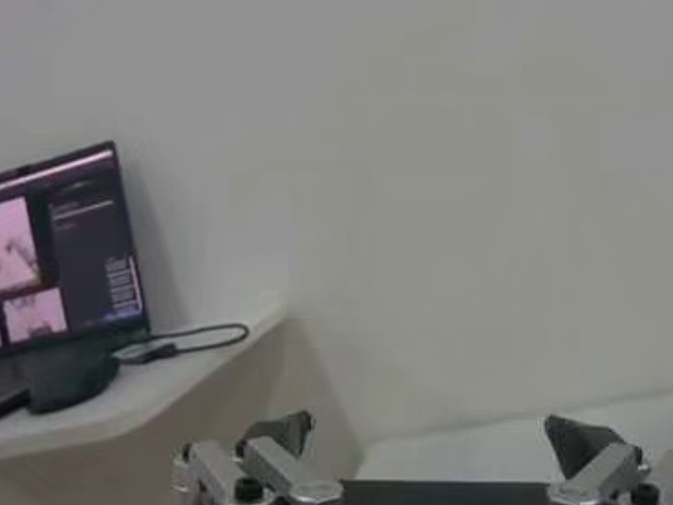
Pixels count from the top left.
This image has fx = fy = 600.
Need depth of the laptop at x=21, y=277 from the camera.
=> Depth: 86.9 centimetres.
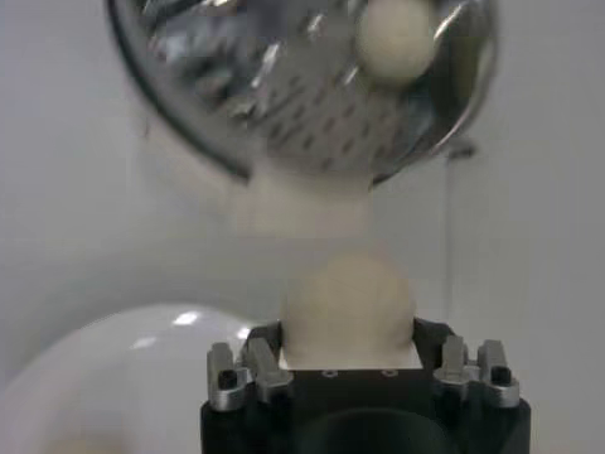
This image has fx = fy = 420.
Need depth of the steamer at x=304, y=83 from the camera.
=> Depth: 34.4 centimetres.
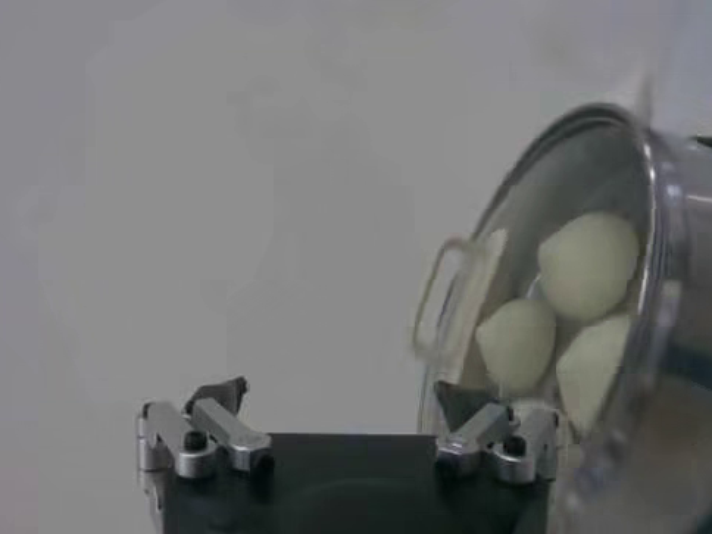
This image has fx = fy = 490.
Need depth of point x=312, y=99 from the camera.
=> Depth: 63.4 centimetres.
